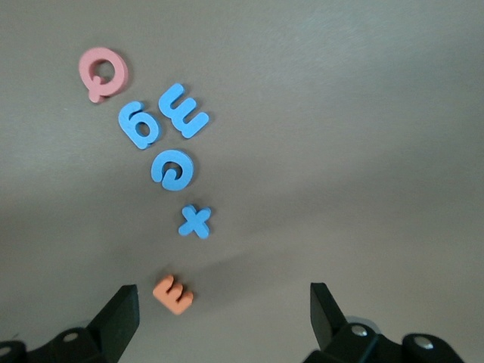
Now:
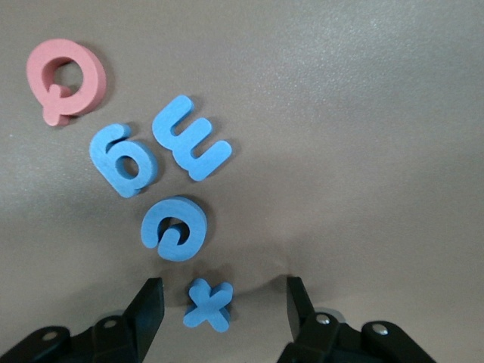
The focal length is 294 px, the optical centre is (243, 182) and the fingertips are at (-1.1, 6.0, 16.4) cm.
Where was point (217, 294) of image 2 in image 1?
[200, 212]
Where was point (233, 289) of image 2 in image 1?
[211, 209]
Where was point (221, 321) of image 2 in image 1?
[203, 230]
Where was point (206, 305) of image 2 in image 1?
[193, 220]
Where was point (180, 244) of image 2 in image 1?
[176, 179]
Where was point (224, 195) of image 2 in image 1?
[204, 148]
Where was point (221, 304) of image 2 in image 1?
[203, 219]
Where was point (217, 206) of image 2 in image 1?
[200, 155]
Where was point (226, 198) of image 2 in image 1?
[206, 150]
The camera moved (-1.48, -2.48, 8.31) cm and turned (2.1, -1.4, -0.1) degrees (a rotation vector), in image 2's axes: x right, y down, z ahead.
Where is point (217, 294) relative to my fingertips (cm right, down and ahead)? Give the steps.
Same point in image 1: (200, 212)
Lens distortion: small
With the camera's turn undone = (200, 212) rotated by (-2.1, 1.4, 0.1) degrees = (207, 223)
Disparity in y = 223 - 294 = -71 px
Pixels from centre = 223 - 182 = 41 px
Depth = (focal length × move down - pixels from centre × move ahead) / disparity = (294 × (-2.48) - 41 × 8.31) / (-71) = (-729.12 - 340.71) / (-71) = -1069.83 / (-71) = 15.1 cm
Right of the camera = (x - centre x) × depth / focal length = (217 - 243) × 15.1 / 294 = -1.3 cm
Down from the camera = (y - centre y) × depth / focal length = (294 - 182) × 15.1 / 294 = 5.8 cm
Offset = (right, down, depth) - fingertips = (-1.3, 5.8, 15.1) - (-1.1, 6.0, 16.4) = (-0.2, -0.2, -1.3) cm
Would closing now pinch that exact spot? yes
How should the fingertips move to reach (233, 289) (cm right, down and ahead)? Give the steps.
Same point in image 1: (211, 209)
Lens distortion: small
With the camera's turn undone = (211, 209) rotated by (-2.1, 1.4, 0.1) degrees = (218, 220)
Disparity in y = 220 - 289 = -69 px
Pixels from centre = 220 - 182 = 38 px
Depth = (focal length × move down - pixels from centre × move ahead) / disparity = (294 × (-2.48) - 38 × 8.31) / (-69) = (-729.12 - 315.78) / (-69) = -1044.9 / (-69) = 15.1 cm
Right of the camera = (x - centre x) × depth / focal length = (233 - 243) × 15.1 / 294 = -0.5 cm
Down from the camera = (y - centre y) × depth / focal length = (289 - 182) × 15.1 / 294 = 5.5 cm
Offset = (right, down, depth) - fingertips = (-0.5, 5.5, 15.1) - (-1.1, 6.0, 16.4) = (0.6, -0.5, -1.3) cm
Would closing now pinch that exact spot? yes
